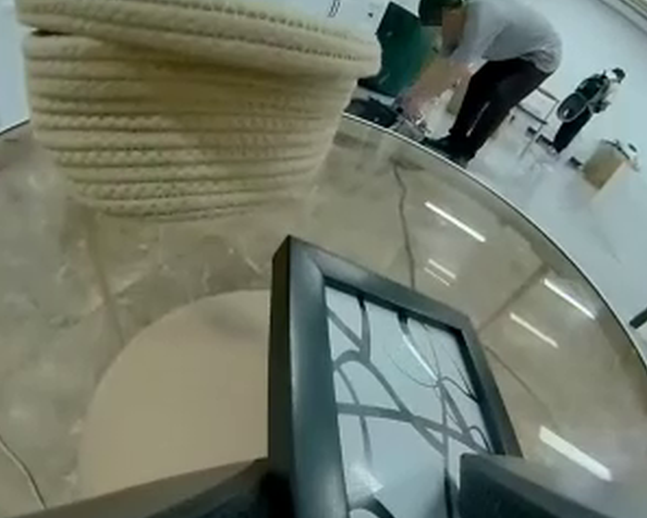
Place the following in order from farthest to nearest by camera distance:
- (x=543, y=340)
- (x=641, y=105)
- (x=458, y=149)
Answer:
(x=641, y=105)
(x=458, y=149)
(x=543, y=340)

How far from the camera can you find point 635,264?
1.834 m

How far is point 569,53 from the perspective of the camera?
387.0 centimetres

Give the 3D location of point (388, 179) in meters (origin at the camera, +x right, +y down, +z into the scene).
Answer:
(0.083, -0.105, 0.422)

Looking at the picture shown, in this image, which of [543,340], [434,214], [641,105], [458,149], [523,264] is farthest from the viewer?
[641,105]

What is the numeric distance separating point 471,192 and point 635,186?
3.236 meters

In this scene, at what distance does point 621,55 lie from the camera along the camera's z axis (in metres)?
3.385

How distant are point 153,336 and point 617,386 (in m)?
0.530

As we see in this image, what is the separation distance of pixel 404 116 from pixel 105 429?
1855 mm

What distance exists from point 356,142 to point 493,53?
64.28 inches

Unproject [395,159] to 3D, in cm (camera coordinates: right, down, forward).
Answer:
(9.1, -13.0, 41.8)

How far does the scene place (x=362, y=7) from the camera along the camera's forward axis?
1701 mm

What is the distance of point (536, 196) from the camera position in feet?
7.214

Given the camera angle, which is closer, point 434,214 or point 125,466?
point 125,466

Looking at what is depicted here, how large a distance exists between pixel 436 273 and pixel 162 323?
14.26 inches

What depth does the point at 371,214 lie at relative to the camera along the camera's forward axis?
0.432 meters

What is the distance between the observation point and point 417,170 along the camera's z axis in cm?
41.6

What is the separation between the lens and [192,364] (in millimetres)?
380

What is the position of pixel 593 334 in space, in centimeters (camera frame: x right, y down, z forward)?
(29.1, 7.5, 28.0)

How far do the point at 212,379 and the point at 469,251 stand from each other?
1.176 feet

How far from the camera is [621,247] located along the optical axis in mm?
2025

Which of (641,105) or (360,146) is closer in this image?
(360,146)

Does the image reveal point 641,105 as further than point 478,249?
Yes
